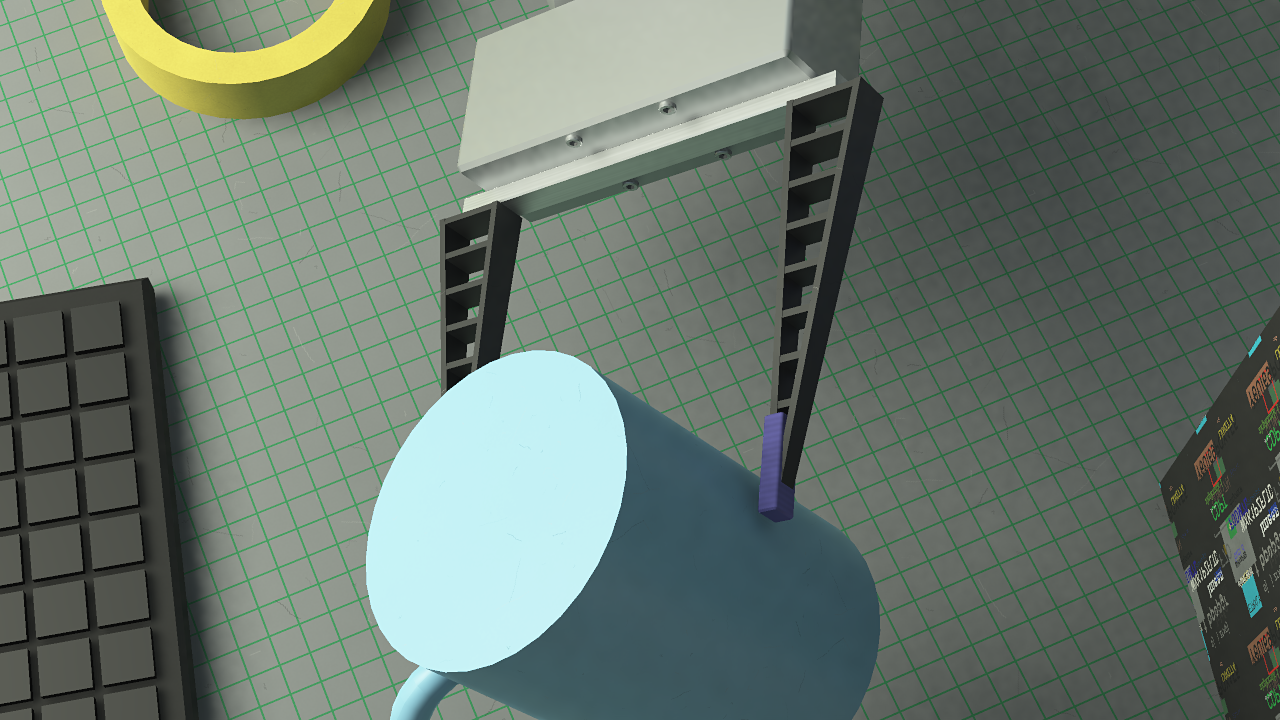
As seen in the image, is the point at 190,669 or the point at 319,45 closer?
the point at 190,669

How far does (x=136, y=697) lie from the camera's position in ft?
2.057

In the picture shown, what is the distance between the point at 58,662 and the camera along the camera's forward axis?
631 millimetres

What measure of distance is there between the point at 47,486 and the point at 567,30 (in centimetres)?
22.3

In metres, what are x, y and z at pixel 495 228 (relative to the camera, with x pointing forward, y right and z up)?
(0.611, -0.043, 0.039)

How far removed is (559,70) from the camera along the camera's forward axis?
1.975 feet

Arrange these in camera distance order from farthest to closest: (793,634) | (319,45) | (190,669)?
(319,45)
(190,669)
(793,634)

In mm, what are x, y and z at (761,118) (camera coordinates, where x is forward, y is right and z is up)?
(562, 33, 66)

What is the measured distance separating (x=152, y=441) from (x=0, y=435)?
0.049 metres

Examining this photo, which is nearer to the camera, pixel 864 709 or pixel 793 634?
pixel 793 634

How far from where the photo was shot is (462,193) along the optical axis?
71.6 cm

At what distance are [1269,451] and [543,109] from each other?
22.8cm

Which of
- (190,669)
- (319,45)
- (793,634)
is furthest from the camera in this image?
(319,45)

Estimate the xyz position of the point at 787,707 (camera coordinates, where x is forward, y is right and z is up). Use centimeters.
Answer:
(51.4, 3.7, -8.7)

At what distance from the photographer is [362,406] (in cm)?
68.4

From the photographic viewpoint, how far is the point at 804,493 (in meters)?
0.672

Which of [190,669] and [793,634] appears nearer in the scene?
[793,634]

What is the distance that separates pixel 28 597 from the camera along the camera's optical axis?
643 millimetres

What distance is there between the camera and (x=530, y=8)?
747mm

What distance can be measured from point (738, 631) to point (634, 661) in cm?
3.0

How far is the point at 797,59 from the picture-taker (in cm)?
54.8

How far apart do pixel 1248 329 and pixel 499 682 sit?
33.7 centimetres

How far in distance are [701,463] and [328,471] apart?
21.5 centimetres
